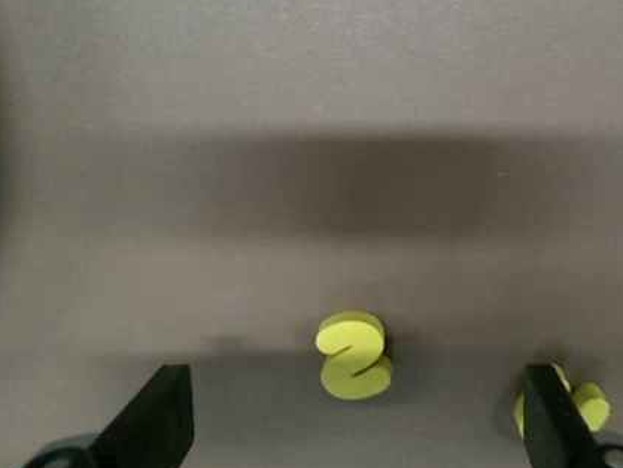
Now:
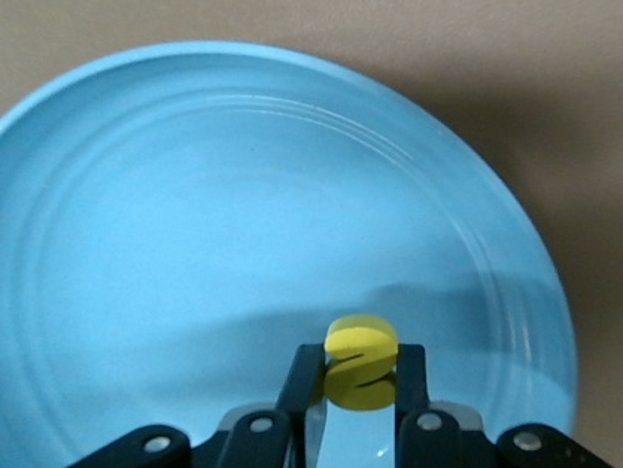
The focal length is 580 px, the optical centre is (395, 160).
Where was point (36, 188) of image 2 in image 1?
out of view
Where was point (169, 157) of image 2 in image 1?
out of view
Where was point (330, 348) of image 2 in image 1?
moved
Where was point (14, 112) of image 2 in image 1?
out of view
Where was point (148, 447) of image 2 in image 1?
on the gripper
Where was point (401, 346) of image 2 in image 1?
on the gripper
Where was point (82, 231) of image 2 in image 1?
out of view
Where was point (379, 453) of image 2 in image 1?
out of view
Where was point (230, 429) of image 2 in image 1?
on the gripper
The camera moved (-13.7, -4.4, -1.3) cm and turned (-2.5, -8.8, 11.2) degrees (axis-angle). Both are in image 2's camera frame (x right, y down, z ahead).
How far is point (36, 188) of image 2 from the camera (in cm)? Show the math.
Same point in image 1: out of view, so can't triangulate
Depth ≈ 17.5 cm
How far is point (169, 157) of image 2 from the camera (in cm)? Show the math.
Same point in image 1: out of view, so can't triangulate
Depth ≈ 17.5 cm
